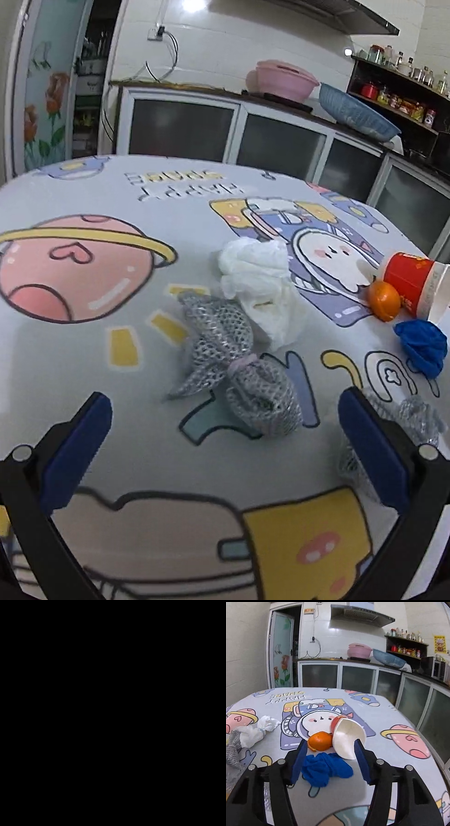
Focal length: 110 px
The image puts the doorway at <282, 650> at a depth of 1754 millimeters.
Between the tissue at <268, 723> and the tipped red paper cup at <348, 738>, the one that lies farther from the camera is the tissue.
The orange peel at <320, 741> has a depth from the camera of 209 millimeters.
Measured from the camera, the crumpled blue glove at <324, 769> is 144 millimeters away.
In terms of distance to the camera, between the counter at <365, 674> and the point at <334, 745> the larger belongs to the counter at <365, 674>.
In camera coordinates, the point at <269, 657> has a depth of 1524 millimeters.
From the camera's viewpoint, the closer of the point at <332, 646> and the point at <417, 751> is the point at <417, 751>.
